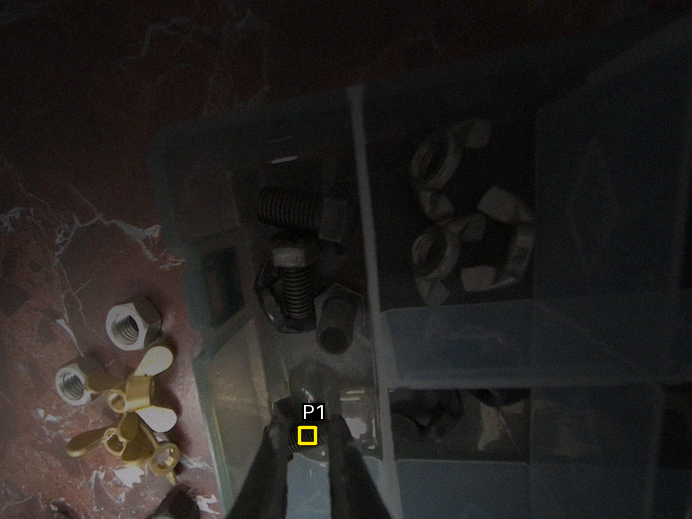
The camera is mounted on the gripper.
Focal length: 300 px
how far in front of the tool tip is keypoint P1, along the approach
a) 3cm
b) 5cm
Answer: a
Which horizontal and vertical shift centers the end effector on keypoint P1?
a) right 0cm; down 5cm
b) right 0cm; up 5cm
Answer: a
